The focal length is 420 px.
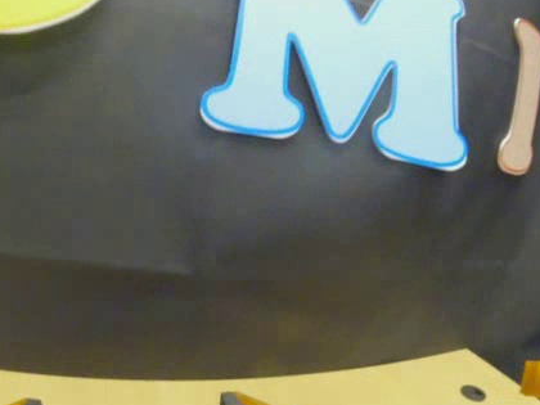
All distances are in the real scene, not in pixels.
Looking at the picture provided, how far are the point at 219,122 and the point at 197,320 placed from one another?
0.28m

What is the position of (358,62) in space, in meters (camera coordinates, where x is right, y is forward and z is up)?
(0.119, 0.476, 0.191)

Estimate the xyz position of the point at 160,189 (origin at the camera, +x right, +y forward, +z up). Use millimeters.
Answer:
(-120, 440, 16)

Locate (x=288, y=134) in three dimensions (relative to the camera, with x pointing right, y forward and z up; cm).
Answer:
(2.4, 46.4, 8.7)

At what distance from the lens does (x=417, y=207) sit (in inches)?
22.49

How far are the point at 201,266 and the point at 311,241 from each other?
14.3 centimetres

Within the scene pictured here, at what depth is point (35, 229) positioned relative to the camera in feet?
1.29

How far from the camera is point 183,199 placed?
0.45 m

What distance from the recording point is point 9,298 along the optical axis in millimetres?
401

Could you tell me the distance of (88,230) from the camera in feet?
1.37

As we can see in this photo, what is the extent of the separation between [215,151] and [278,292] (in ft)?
0.73

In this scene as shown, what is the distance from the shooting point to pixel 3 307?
0.40 meters

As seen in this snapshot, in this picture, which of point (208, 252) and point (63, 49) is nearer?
point (63, 49)

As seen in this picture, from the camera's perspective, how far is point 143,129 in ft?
1.38

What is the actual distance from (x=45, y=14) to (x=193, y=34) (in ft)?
0.55

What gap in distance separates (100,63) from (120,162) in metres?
0.12

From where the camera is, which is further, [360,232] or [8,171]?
[360,232]

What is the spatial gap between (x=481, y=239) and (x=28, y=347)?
729 millimetres

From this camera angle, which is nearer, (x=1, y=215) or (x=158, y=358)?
(x=1, y=215)

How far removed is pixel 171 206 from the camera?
44.9 centimetres

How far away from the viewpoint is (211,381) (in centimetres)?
53.0
